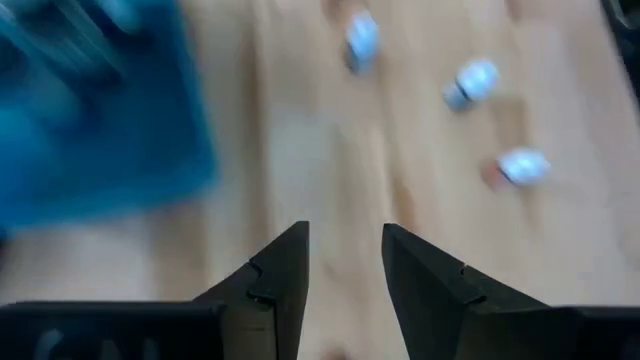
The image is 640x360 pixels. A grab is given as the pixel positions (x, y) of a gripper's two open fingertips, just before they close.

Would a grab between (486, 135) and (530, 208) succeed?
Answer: Yes

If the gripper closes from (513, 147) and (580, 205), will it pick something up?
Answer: No

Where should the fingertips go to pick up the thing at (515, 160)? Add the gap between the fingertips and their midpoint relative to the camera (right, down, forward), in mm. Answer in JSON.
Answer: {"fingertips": [[476, 139], [538, 203]], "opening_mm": 64, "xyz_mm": [137, -9, 239]}

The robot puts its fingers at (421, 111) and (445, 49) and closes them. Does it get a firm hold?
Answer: No

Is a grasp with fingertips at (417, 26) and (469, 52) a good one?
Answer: No

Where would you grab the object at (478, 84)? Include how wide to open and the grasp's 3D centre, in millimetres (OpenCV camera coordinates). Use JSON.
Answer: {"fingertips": [[452, 125], [474, 63]], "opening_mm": 59, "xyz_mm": [109, -69, 249]}

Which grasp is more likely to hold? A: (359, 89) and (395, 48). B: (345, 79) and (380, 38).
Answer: B

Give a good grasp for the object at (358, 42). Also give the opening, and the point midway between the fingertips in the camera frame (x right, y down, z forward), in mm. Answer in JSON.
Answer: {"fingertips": [[331, 69], [381, 38]], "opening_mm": 50, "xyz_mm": [27, -100, 249]}

